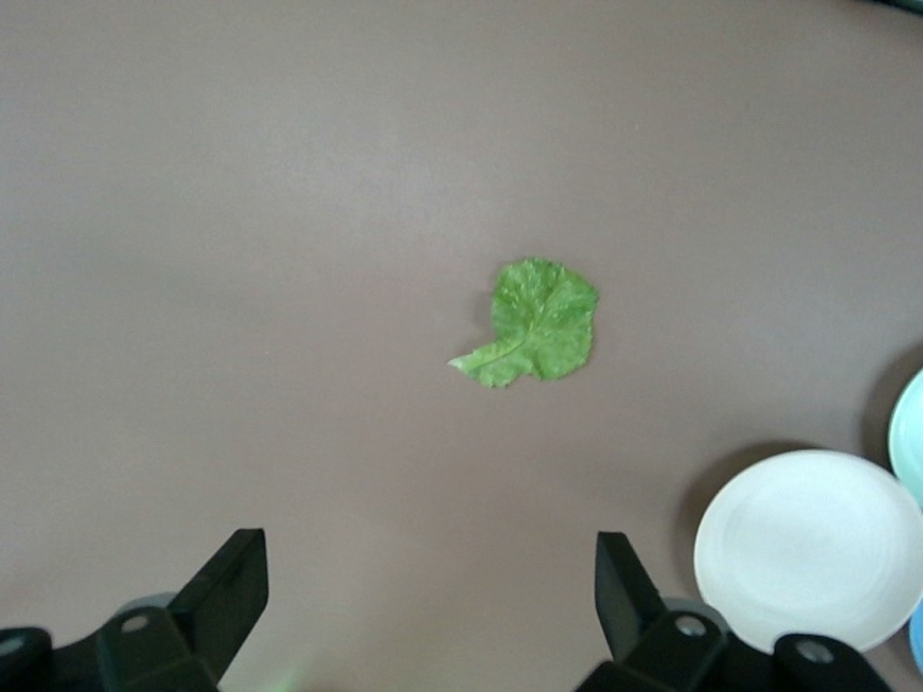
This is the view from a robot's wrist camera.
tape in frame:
false
